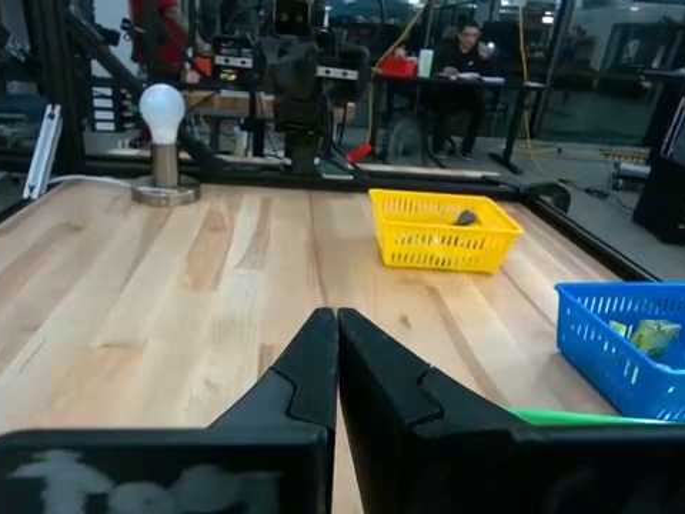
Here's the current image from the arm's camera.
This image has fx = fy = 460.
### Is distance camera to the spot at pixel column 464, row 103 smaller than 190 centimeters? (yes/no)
No

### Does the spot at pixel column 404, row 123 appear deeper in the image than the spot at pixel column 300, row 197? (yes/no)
Yes

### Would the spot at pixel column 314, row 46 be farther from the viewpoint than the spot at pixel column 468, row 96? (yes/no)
No

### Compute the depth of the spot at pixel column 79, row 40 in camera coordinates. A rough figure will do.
~61 centimeters

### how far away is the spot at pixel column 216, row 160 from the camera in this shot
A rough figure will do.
~71 centimeters

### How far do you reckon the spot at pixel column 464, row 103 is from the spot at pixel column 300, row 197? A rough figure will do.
~332 centimeters

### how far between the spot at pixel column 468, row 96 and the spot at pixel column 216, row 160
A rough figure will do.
~333 centimeters

